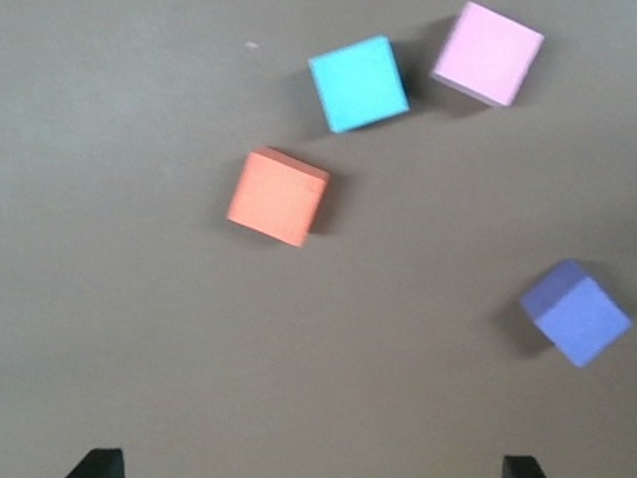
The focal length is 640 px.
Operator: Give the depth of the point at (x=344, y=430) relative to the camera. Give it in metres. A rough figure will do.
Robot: Approximately 0.63 metres.
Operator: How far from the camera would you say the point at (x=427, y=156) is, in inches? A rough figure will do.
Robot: Close to 22 inches.
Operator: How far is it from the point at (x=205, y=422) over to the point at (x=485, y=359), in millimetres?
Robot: My estimate is 280 millimetres.
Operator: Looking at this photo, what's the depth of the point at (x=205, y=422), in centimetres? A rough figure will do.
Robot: 64 centimetres.
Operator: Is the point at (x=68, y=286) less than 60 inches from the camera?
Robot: yep
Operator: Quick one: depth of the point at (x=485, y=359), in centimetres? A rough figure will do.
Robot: 60 centimetres or so.
